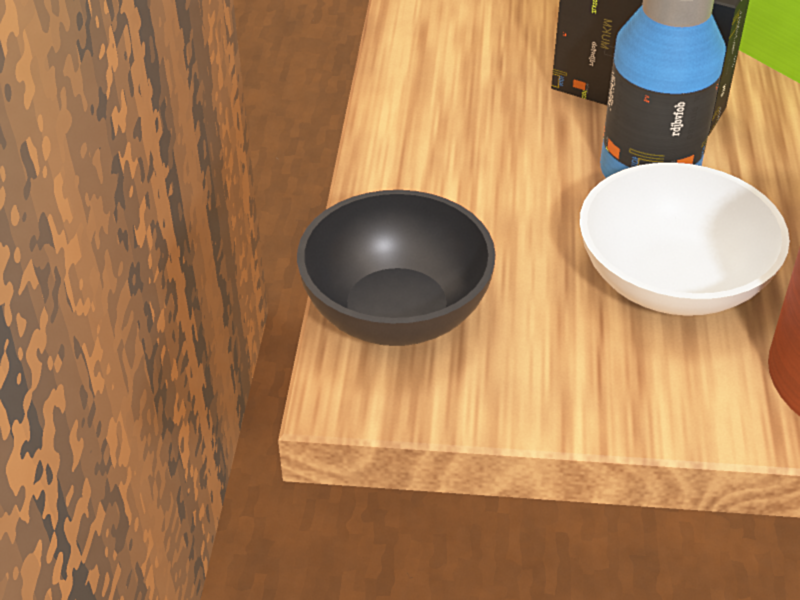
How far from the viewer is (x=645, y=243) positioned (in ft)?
1.842

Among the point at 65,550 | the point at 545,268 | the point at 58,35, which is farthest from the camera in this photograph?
the point at 65,550

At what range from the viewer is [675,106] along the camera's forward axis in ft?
1.815

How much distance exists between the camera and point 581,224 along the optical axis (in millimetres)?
532

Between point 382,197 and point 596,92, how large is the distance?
15.9 cm

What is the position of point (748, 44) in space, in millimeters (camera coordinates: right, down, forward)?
(188, -138, 673)

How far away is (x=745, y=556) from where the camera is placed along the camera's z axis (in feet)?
4.006

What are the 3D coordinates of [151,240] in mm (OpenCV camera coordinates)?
(-188, -45, 943)

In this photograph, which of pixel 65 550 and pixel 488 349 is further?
pixel 65 550

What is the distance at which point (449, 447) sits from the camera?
1.589 feet

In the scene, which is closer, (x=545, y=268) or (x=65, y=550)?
(x=545, y=268)

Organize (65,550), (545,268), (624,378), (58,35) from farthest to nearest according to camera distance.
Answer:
(65,550)
(58,35)
(545,268)
(624,378)

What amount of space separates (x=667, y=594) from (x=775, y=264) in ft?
2.447

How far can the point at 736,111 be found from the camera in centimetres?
64.0

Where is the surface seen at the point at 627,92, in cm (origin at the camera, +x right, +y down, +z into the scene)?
(10.2, -9.3, 56.0)

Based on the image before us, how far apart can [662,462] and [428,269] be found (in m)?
0.135

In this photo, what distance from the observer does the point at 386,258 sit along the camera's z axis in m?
0.551

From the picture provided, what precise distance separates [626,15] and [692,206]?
0.105 m

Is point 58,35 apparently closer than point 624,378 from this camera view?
No

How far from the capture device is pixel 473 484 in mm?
497

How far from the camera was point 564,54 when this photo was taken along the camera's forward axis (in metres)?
0.636

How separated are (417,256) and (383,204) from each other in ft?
0.090

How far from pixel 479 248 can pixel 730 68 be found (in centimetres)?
18.0
